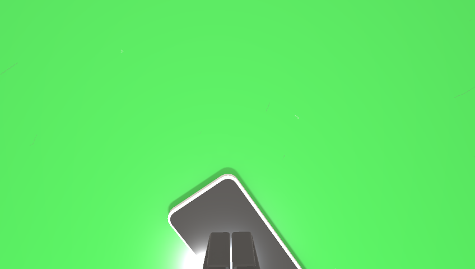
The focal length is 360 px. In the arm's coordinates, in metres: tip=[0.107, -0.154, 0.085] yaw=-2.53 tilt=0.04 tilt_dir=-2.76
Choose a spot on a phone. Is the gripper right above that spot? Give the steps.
Phone: at (230, 216)
Where the gripper would land: (223, 159)
Offset right in the image ≈ 0.005 m
Offset up in the image ≈ -0.047 m
Image right, in the arm's axes = (cos(yaw), sin(yaw)) = (cos(-2.53), sin(-2.53)) = (-0.819, -0.574)
Image up, in the arm's axes = (-sin(yaw), cos(yaw)) = (0.574, -0.819)
Move = offset right · image right + offset up · image up = 0.005 · (-0.819, -0.574) + (-0.047) · (0.574, -0.819) = (-0.031, 0.036) m
New position = tip + move = (0.107, -0.154) + (-0.031, 0.036) = (0.076, -0.118) m
Distance to move = √((-0.031)² + 0.036²) = 0.048 m
Lined up (within 0.02 m)? 0.048 ≥ 0.02, so no
